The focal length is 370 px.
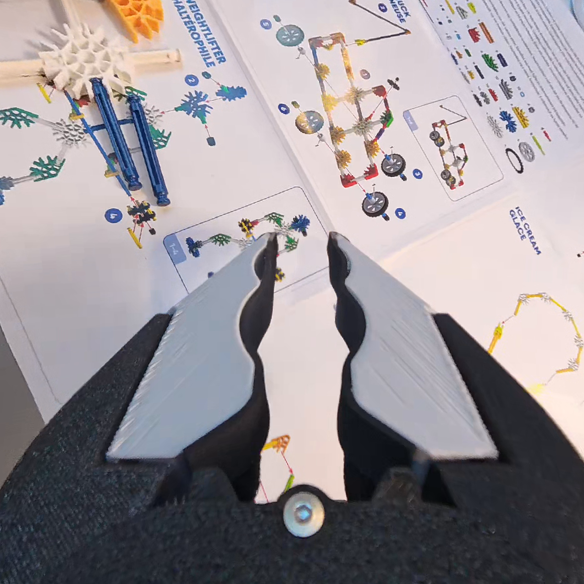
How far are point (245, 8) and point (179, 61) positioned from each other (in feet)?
0.19

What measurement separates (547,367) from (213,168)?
0.708 feet

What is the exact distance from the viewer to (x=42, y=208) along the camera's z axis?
15.7 centimetres

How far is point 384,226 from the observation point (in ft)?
0.67

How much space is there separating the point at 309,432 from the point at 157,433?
4.40 inches

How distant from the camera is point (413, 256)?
204mm

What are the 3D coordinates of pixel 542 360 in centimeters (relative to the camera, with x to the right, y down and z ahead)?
(14.6, 3.9, 21.0)

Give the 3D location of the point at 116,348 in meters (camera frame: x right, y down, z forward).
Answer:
(-0.071, 0.022, 0.154)

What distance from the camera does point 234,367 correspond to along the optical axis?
0.08 m

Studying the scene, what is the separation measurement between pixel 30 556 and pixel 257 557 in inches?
1.25

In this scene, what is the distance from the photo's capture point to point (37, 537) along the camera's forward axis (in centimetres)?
5.6

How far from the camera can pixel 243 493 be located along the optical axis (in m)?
0.16

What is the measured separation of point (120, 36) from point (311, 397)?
19.9 cm

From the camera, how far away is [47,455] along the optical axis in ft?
0.21

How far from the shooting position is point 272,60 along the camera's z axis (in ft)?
0.67

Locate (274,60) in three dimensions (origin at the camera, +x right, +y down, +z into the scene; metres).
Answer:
(-0.010, -0.131, 0.204)

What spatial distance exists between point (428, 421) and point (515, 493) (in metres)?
0.02

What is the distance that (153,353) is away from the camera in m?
0.08
